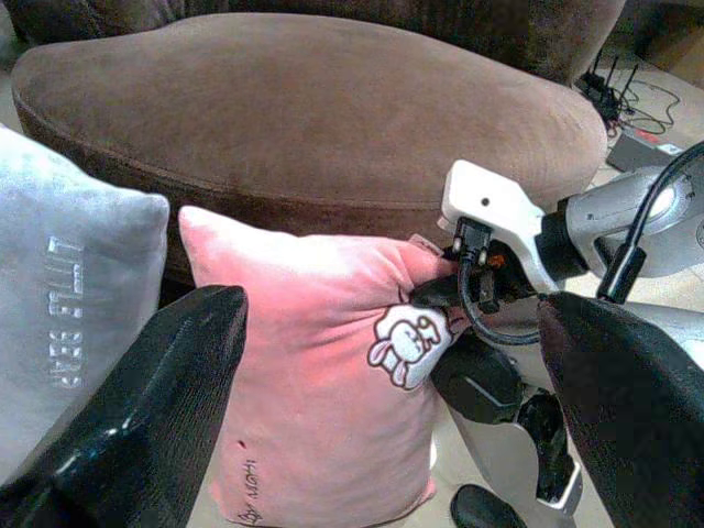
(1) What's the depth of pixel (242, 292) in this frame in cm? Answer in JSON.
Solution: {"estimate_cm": 10.2}
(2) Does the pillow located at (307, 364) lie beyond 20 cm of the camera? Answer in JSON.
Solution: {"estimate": true}
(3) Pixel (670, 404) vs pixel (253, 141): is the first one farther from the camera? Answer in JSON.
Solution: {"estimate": false}
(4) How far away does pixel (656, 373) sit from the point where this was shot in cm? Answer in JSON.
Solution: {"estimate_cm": 6.6}
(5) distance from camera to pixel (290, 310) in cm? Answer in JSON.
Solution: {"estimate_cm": 35.4}
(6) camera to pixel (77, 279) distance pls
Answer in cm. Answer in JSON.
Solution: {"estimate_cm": 34.3}
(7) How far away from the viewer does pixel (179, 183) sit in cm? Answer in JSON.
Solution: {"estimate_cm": 40.0}
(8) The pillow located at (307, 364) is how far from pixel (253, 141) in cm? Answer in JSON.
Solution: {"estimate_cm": 20.6}
